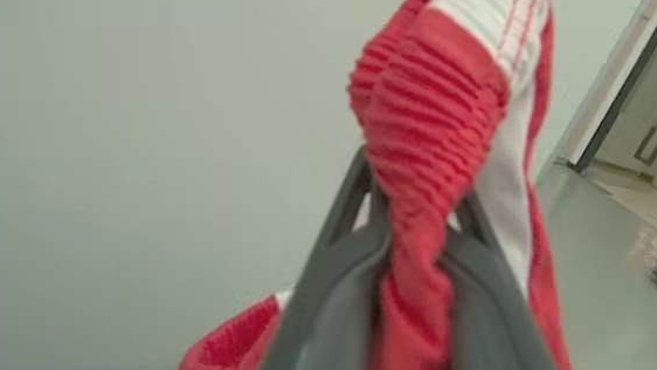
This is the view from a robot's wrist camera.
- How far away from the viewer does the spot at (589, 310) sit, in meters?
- Its depth is about 2.038m.
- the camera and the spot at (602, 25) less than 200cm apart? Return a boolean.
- true
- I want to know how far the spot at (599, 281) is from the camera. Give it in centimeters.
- It's 230.5cm away.
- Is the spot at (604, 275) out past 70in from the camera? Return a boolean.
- true
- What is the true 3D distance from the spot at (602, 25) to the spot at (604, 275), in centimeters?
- roughly 179.3cm
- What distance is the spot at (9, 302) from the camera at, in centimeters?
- Approximately 66.5cm.
